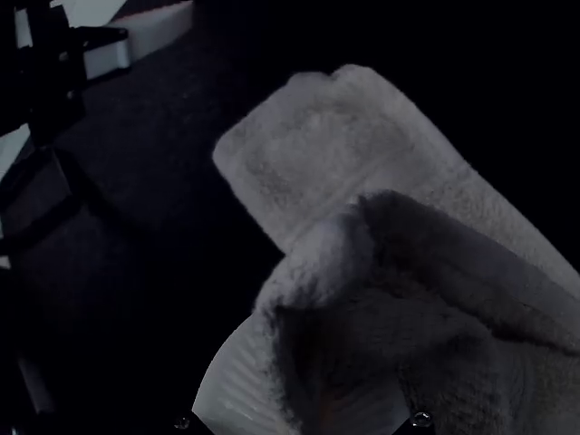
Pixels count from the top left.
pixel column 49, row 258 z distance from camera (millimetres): 378
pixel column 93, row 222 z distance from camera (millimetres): 354
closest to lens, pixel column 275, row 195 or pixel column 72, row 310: pixel column 275, row 195
